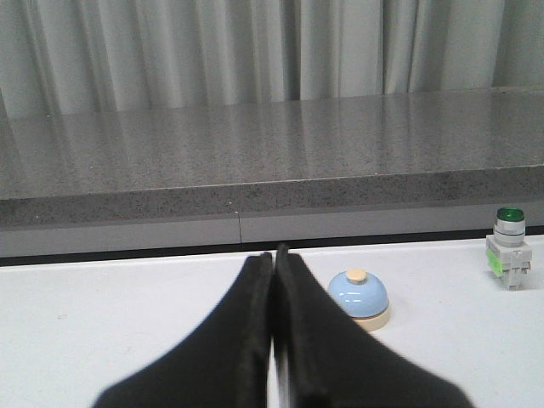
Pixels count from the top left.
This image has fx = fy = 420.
<question>I want to know how far the point at (161, 281) is from the camera. Tell me briefly.</question>
<answer>The range from the camera to the point at (161, 281) is 0.496m.</answer>
<question>At what distance from the camera does the point at (74, 307) appear? Tell me briefly.</question>
<answer>Seen from the camera, the point at (74, 307) lies at a depth of 0.459m.</answer>
<question>Say how much deeper the point at (348, 39) sits than the point at (444, 270). Tell me briefly.</question>
<answer>Relative to the point at (444, 270), the point at (348, 39) is further back by 0.591m.</answer>
<question>Tell me how much more distant the point at (23, 251) is than the point at (201, 378). Tell me briefly.</question>
<answer>Depth-wise, the point at (23, 251) exceeds the point at (201, 378) by 0.492m.</answer>
<question>For the log: distance between the point at (444, 270) and the point at (23, 251)? Tell me briefly.</question>
<answer>The point at (23, 251) lies at a distance from the point at (444, 270) of about 0.530m.</answer>
<question>The point at (384, 168) is how far from the camera? Tell me briefly.</question>
<answer>The point at (384, 168) sits 0.526m from the camera.</answer>
